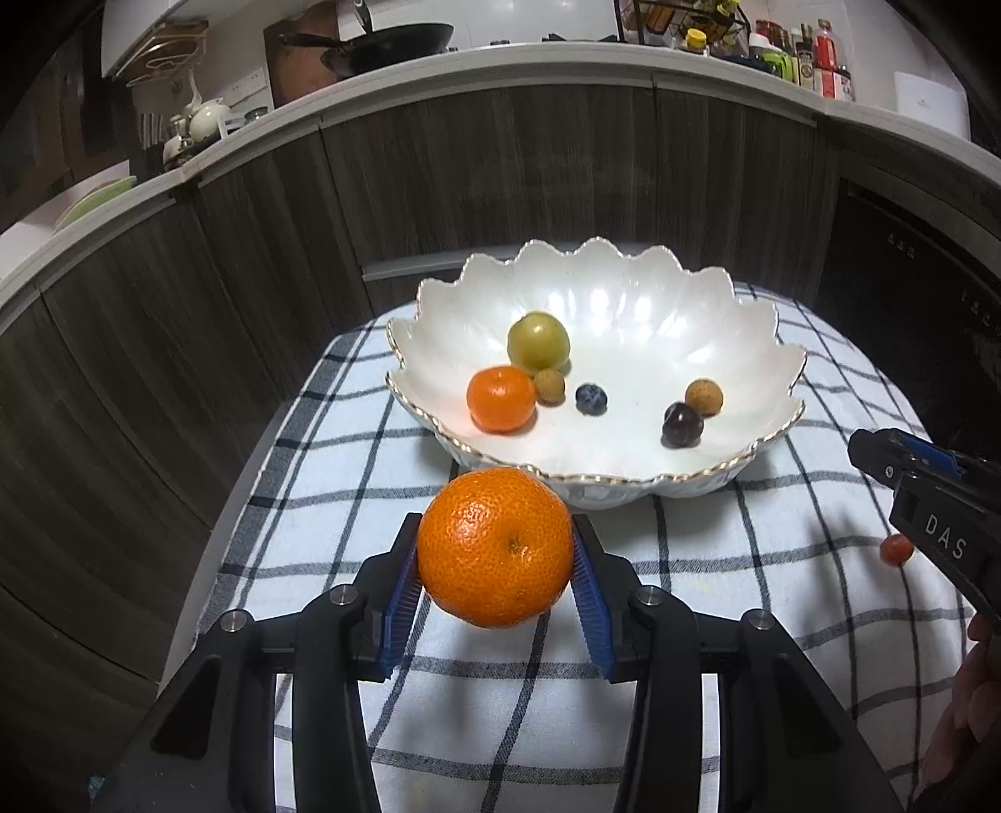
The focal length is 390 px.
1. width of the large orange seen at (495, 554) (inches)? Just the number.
1.6
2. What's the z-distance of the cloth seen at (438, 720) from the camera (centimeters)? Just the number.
13.7
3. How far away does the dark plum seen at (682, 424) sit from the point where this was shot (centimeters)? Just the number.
21.5
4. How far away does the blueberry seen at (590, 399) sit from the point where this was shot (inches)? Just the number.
9.8
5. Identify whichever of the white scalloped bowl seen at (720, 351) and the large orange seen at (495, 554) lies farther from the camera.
white scalloped bowl
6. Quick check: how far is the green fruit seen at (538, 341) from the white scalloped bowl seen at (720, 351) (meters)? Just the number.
0.150
